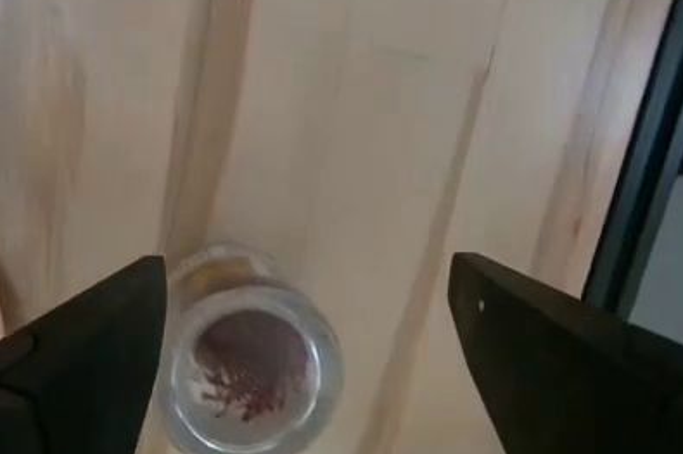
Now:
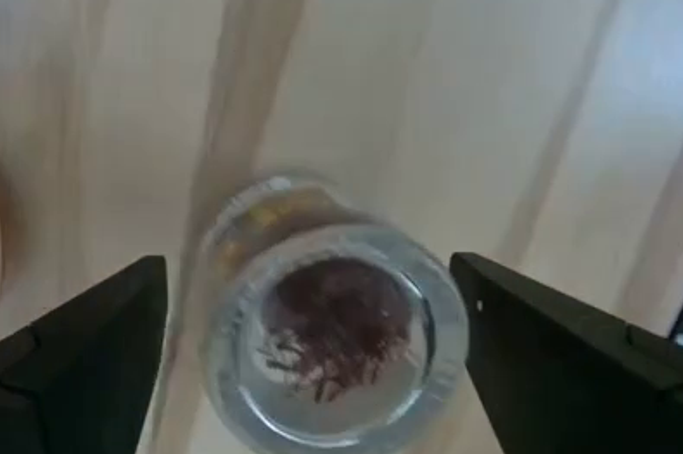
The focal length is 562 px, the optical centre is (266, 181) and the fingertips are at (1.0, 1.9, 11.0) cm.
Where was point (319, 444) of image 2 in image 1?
[241, 452]
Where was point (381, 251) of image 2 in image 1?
[286, 307]
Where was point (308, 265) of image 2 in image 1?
[230, 315]
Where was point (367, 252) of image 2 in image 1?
[275, 308]
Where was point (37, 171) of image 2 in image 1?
[30, 272]
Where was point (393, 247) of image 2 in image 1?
[296, 306]
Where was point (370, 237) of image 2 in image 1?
[280, 297]
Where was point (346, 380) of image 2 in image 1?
[260, 407]
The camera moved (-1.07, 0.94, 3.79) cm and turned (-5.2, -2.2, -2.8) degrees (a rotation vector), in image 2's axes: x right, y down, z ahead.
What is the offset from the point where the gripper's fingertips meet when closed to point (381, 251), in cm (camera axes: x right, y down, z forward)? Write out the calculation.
Match in image 1: (286, 307)
Lens distortion: small
With the camera's turn undone = (286, 307) rotated by (5.2, 2.2, 2.8) degrees = (302, 256)
Shift in x = 302 - 381 = -79 px
Pixels from centre = 302 - 266 = 36 px
Depth = (focal length * move right - pixels from centre * move ahead) / shift = (562 * (-1.07) - 36 * 3.79) / (-79) = (-601.34 - 136.44) / (-79) = -737.78 / (-79) = 9.3 cm
Right of the camera = (x - centre x) * depth / focal length = (381 - 266) * 9.3 / 562 = 1.9 cm
Down from the camera = (y - centre y) * depth / focal length = (251 - 181) * 9.3 / 562 = 1.2 cm
Offset = (right, down, depth) - fingertips = (1.9, 1.2, 9.3) - (1.0, 1.9, 11.0) = (0.9, -0.7, -1.7) cm
Between the fingers? maybe
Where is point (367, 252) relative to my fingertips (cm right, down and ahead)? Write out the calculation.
Match in image 1: (275, 308)
Lens distortion: small
With the camera's turn undone = (275, 308) rotated by (5.2, 2.2, 2.8) degrees = (291, 256)
Shift in x = 291 - 367 = -76 px
Pixels from centre = 291 - 266 = 25 px
Depth = (focal length * move right - pixels from centre * move ahead) / shift = (562 * (-1.07) - 25 * 3.79) / (-76) = (-601.34 - 94.75) / (-76) = -696.09 / (-76) = 9.2 cm
Right of the camera = (x - centre x) * depth / focal length = (367 - 266) * 9.2 / 562 = 1.7 cm
Down from the camera = (y - centre y) * depth / focal length = (252 - 181) * 9.2 / 562 = 1.2 cm
Offset = (right, down, depth) - fingertips = (1.7, 1.2, 9.2) - (1.0, 1.9, 11.0) = (0.7, -0.7, -1.8) cm
Between the fingers? maybe
